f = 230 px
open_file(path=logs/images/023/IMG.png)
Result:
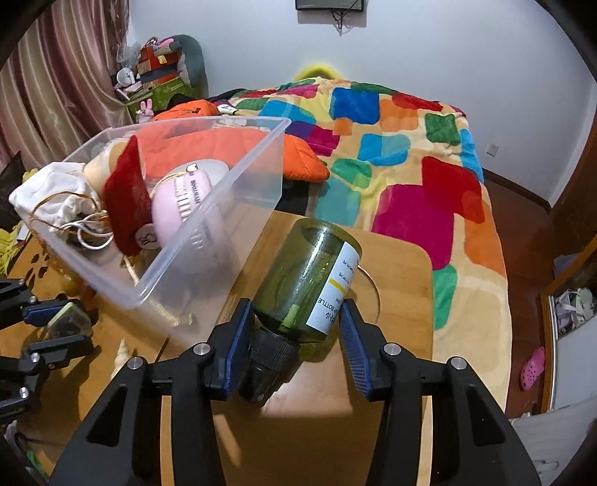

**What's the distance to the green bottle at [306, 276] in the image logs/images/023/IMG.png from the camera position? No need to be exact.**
10 cm

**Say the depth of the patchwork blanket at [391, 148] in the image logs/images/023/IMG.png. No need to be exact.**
46 cm

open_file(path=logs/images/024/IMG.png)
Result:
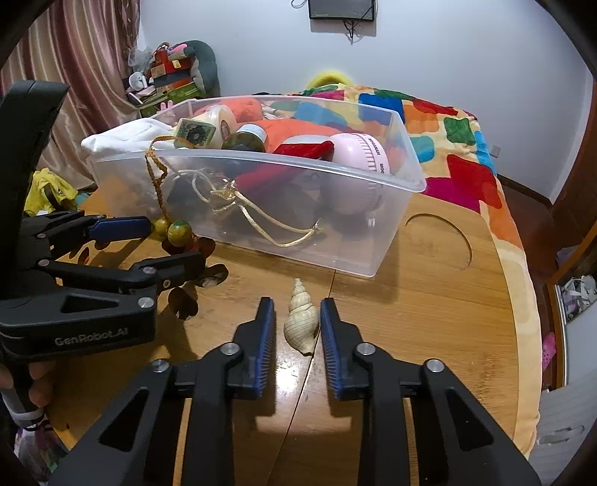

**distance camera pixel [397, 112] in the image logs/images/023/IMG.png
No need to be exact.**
48 cm

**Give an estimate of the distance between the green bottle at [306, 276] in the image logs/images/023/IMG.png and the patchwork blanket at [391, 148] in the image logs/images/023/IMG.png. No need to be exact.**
49 cm

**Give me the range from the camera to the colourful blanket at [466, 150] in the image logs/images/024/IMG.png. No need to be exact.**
44 cm

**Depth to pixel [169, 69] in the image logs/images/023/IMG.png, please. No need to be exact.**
113 cm

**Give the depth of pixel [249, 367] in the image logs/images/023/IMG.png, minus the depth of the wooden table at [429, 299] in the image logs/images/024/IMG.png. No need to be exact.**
-4 cm

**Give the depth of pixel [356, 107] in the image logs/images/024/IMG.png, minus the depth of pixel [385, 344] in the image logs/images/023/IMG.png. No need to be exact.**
12 cm

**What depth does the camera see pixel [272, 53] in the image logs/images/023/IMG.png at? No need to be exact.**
113 cm

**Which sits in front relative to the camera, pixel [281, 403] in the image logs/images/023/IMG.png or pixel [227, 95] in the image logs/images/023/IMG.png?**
pixel [281, 403] in the image logs/images/023/IMG.png

